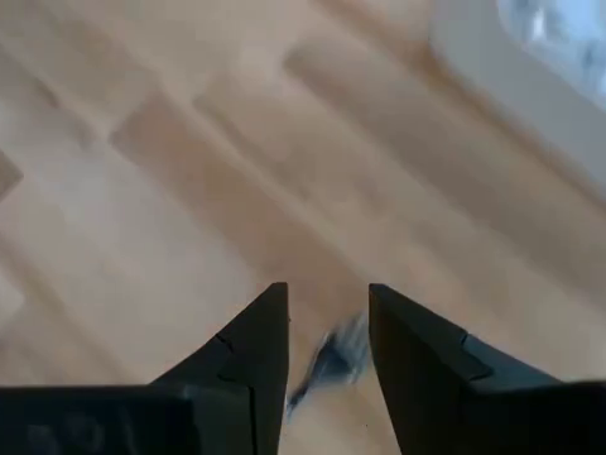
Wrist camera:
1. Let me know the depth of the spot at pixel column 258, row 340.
The depth is 0.071 meters.
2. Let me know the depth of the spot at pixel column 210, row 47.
The depth is 0.231 meters.
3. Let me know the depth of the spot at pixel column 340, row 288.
The depth is 0.206 meters.
